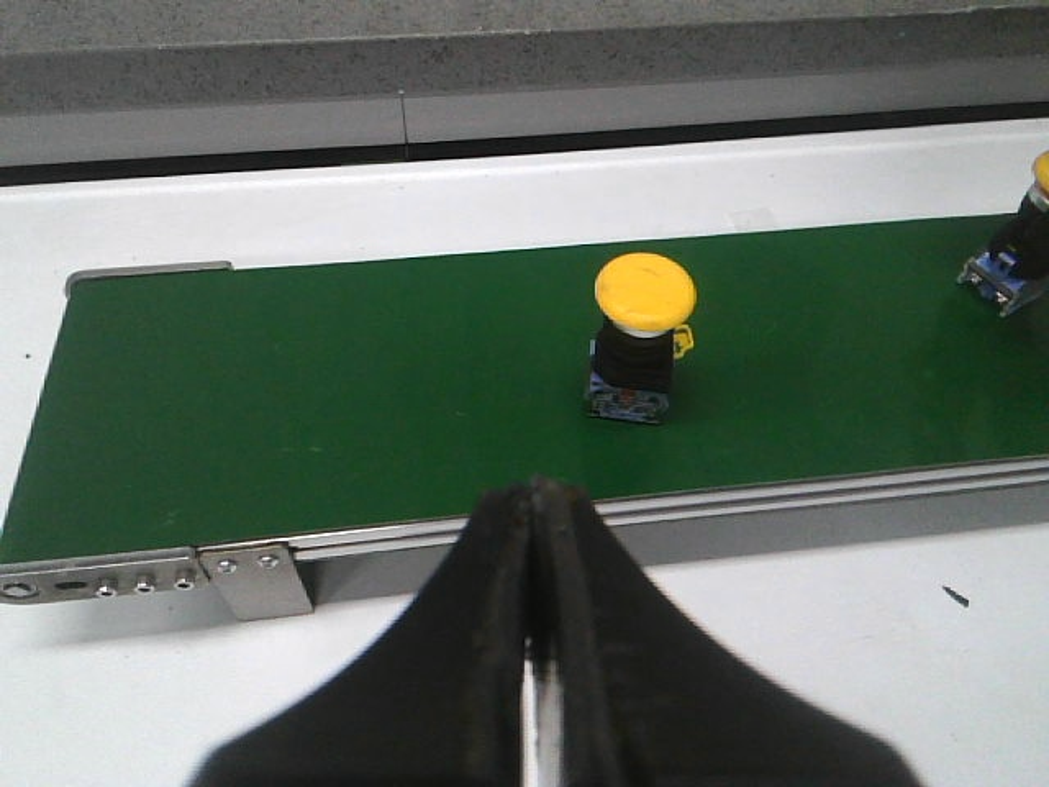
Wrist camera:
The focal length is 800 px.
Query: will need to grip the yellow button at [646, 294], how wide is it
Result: approx. 3.8 cm
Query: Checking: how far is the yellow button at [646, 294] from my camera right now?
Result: approx. 30.2 cm
